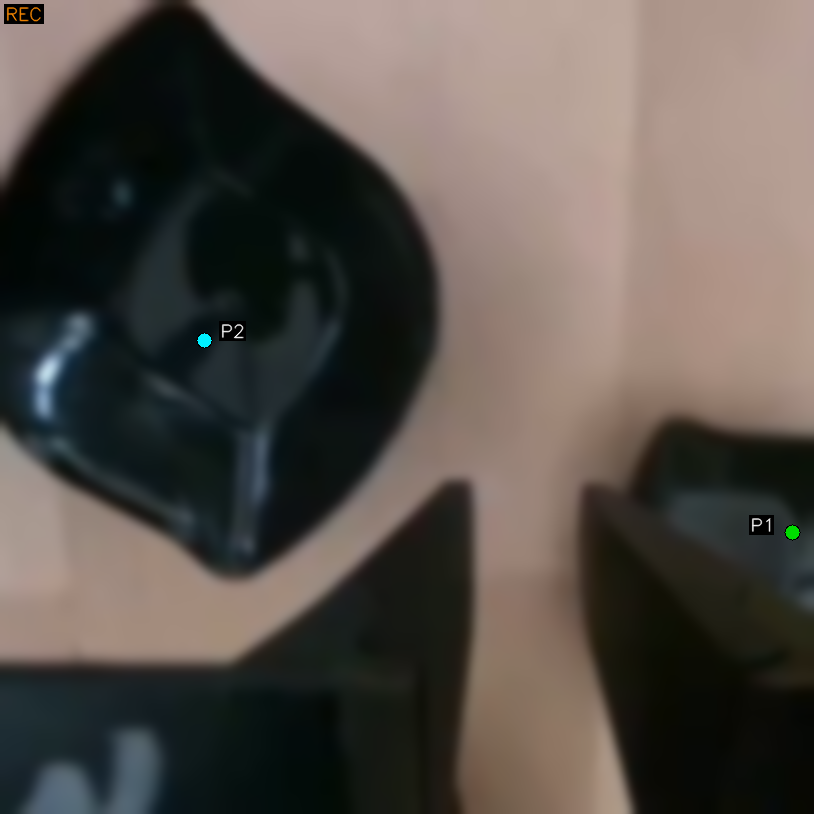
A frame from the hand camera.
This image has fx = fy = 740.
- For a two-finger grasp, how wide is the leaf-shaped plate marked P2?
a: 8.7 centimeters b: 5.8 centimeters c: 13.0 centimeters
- a
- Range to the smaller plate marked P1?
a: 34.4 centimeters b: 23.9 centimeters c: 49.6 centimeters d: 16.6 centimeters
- d
